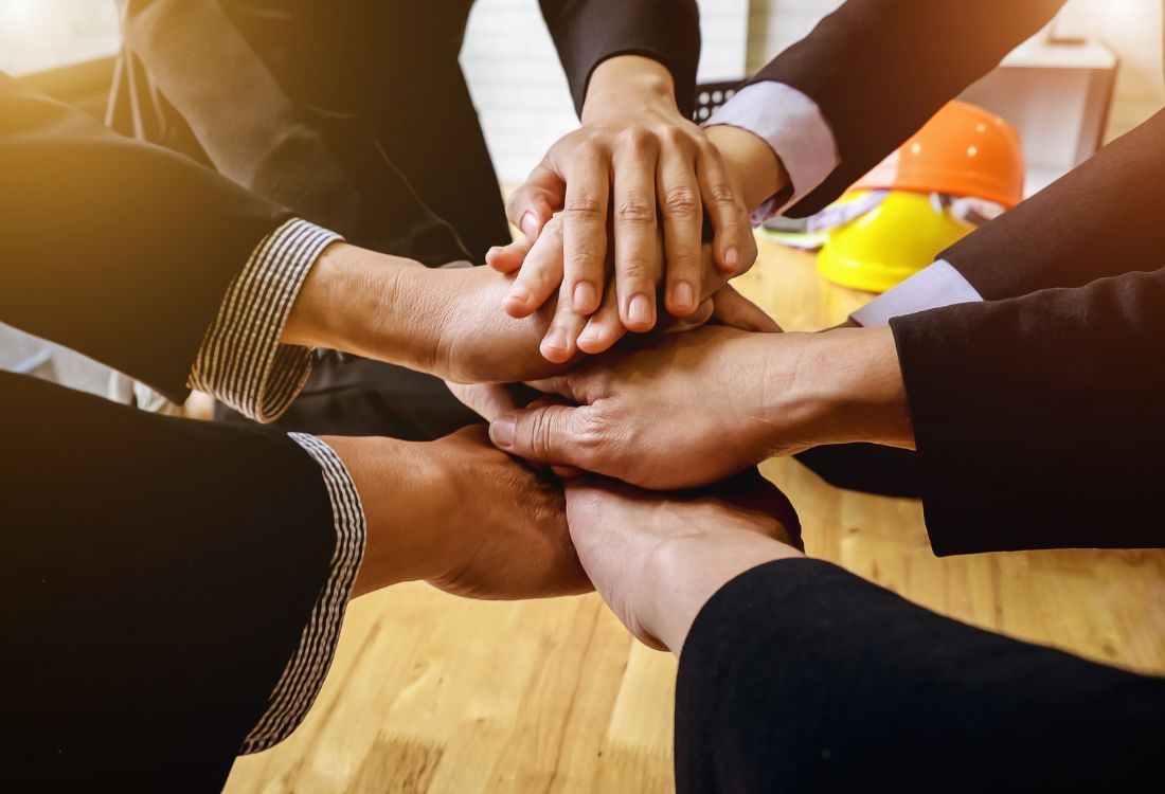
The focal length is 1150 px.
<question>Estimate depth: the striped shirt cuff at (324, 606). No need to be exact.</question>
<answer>62 centimetres.</answer>
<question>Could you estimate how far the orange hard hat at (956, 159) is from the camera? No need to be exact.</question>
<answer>Depth: 150 centimetres.</answer>
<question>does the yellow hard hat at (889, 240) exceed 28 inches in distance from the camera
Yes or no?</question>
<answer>Yes</answer>
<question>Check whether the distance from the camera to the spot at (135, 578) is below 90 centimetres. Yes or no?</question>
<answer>Yes</answer>
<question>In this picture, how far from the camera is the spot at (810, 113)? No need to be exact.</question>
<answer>The spot at (810, 113) sits about 87 centimetres away.</answer>
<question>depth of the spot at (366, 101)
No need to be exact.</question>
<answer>I'd estimate 101 centimetres.</answer>
